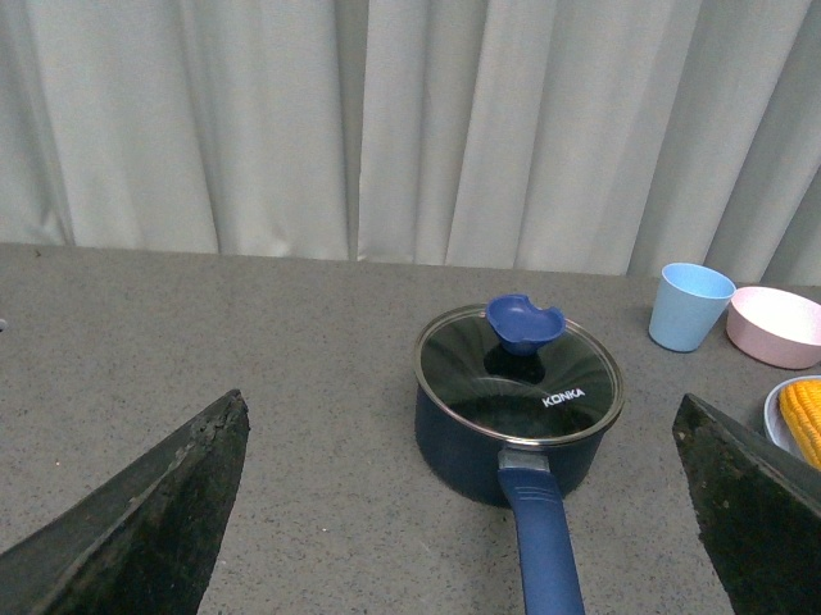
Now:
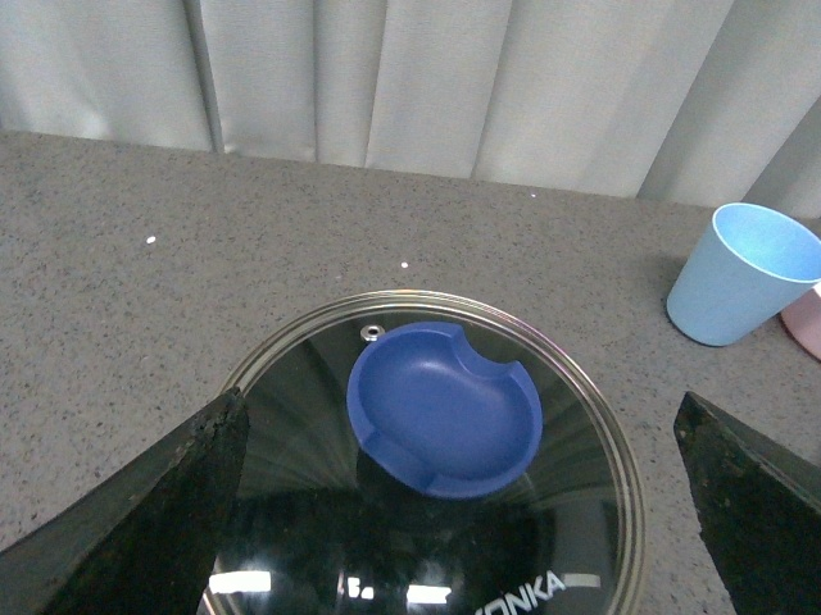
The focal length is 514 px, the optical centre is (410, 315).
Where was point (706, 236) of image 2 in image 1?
[661, 282]
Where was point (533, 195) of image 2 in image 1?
[555, 276]
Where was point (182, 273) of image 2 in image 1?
[350, 322]
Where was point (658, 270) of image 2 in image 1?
[643, 314]
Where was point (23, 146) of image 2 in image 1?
[241, 263]
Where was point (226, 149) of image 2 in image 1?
[358, 258]
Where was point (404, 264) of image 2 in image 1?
hidden
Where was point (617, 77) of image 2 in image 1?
[598, 200]
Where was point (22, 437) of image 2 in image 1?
[289, 396]
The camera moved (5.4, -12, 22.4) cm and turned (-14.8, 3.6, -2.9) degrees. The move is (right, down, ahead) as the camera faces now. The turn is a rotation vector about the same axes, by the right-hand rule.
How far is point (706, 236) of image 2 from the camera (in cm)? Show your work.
Match in image 1: (661, 282)
Lens distortion: small
With the camera's turn undone = (661, 282) rotated by (14.8, -3.6, 2.9) degrees = (638, 159)
Parallax in y = 159 - 236 = -77 px
Pixels from centre = 159 - 315 = -156 px
Depth = (focal length × move down - pixels from centre × move ahead) / parallax = (514 × (-12) - (-156) × 22.4) / (-77) = (-6168 - (-3494.4)) / (-77) = -2673.6 / (-77) = 34.7 cm
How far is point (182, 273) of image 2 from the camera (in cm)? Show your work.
Match in image 1: (350, 322)
Lens distortion: small
With the camera's turn undone = (350, 322) rotated by (14.8, -3.6, 2.9) degrees = (318, 182)
Parallax in x = 318 - 182 = 136 px
Pixels from centre = 318 - 410 = -92 px
Depth = (focal length × move right - pixels from centre × move ahead) / parallax = (514 × 5.4 - (-92) × 22.4) / 136 = (2775.6 - (-2060.8)) / 136 = 4836.4 / 136 = 35.6 cm
